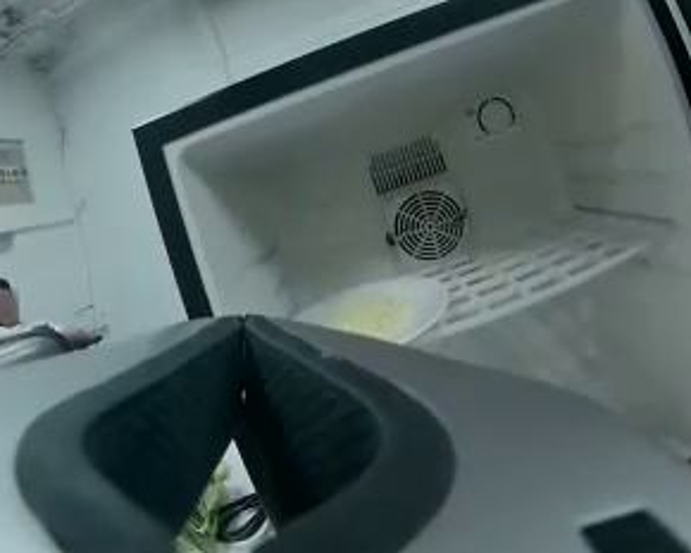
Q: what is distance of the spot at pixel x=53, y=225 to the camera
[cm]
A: About 226.9 centimeters
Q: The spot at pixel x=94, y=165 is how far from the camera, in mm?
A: About 2384 millimeters
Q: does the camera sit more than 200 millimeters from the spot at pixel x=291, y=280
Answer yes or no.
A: Yes
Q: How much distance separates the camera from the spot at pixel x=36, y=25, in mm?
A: About 1544 millimeters
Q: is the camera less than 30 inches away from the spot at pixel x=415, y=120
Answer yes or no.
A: Yes
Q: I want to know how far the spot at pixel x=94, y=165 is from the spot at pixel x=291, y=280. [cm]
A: About 289.3 centimeters
